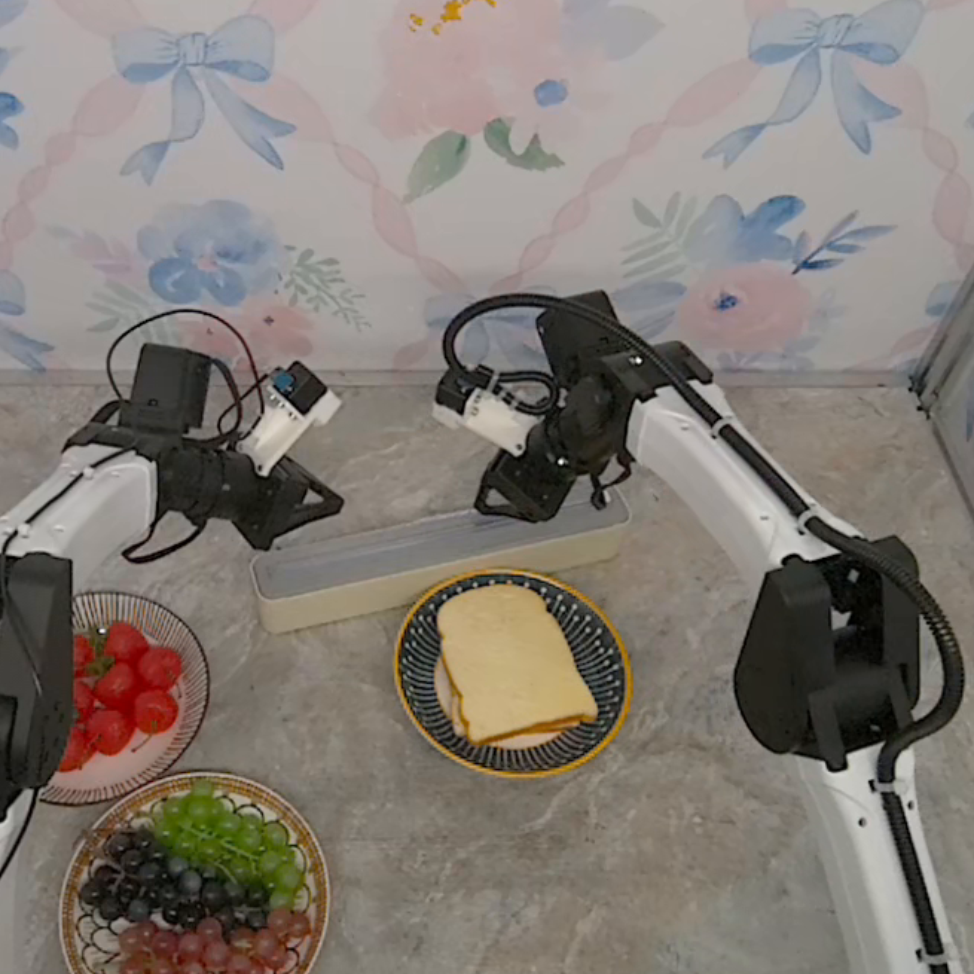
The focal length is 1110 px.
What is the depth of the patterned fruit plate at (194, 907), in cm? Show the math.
Real size: about 20.9 cm
Edge pixels: (57, 907), (332, 907)
Size in the image = 332 - 57 = 275 px
Depth = focal length * real size / size in the image = 1110 * 20.9 / 275 = 84.4 cm
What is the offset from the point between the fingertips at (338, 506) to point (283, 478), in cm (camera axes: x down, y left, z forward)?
-2.4, 4.4, -10.1
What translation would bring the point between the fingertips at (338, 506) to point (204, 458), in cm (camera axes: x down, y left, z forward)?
-3.9, 10.7, -10.4
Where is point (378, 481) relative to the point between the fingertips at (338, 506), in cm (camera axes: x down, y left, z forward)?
-2.4, -4.1, 15.6
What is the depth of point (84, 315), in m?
1.206
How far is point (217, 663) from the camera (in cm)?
101.7
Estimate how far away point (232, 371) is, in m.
0.890
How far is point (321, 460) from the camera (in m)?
1.164
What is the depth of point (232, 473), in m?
0.898
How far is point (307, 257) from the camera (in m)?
1.157
